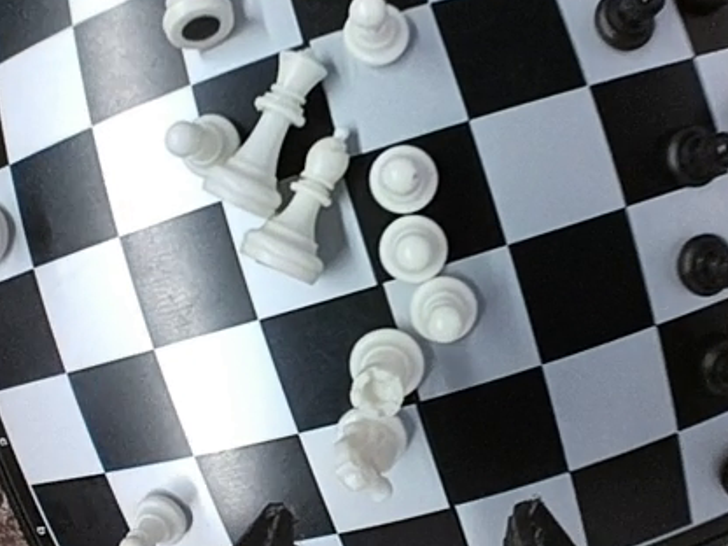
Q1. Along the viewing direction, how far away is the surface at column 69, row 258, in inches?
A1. 6.1 inches.

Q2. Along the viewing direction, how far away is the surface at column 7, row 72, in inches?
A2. 6.0 inches.

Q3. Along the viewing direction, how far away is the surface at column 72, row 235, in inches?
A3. 6.1 inches.

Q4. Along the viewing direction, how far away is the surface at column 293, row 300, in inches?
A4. 5.9 inches.

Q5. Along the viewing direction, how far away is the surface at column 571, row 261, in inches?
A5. 5.6 inches.

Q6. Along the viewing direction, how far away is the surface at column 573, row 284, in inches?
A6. 5.6 inches.

